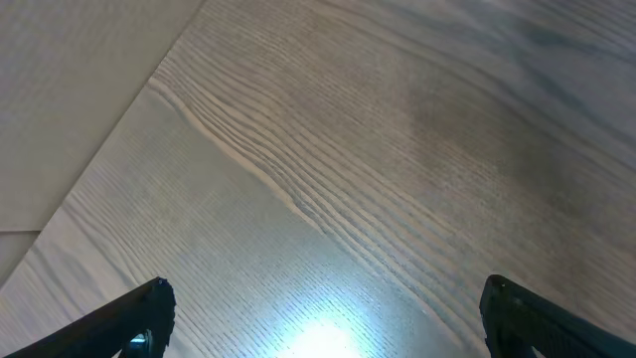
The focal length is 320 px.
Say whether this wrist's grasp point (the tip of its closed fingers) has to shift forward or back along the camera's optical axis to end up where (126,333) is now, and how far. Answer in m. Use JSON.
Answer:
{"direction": "back", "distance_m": 0.021}

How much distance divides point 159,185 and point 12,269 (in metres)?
0.248

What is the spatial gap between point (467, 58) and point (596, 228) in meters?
0.186

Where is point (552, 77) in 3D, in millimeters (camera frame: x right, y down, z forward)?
(209, -93, 289)

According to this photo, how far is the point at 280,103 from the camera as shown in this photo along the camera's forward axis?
35.7 centimetres

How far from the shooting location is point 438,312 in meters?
0.284

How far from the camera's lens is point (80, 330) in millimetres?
63

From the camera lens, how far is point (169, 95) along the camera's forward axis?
0.400 metres

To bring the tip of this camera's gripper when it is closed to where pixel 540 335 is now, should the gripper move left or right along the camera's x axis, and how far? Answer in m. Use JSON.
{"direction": "right", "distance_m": 0.050}

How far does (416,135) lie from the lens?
31.3 centimetres

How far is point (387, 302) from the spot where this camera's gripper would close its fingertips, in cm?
22.5

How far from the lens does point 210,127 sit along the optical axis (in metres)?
0.377

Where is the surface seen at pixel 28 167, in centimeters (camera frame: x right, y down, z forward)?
(-34.4, -1.5, 37.6)

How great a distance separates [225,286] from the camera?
34.1 centimetres

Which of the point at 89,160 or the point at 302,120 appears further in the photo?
the point at 89,160

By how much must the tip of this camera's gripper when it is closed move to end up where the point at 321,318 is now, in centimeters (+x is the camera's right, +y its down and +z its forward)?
(0.2, 10.0, 21.4)

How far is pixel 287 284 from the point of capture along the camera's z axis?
0.323 metres

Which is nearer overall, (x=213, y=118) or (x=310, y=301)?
(x=310, y=301)

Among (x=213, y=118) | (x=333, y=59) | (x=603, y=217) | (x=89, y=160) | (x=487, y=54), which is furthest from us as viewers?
(x=89, y=160)

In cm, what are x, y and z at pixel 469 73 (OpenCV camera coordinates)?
(14.3, -10.3, 30.8)

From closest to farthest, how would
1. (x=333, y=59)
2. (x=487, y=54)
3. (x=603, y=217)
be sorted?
(x=603, y=217) → (x=487, y=54) → (x=333, y=59)

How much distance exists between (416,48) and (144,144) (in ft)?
1.105

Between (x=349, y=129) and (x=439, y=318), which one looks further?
(x=349, y=129)

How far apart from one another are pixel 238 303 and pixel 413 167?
22.5cm

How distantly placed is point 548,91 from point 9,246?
2.099ft

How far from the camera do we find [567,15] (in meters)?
0.292

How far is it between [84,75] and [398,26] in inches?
13.96
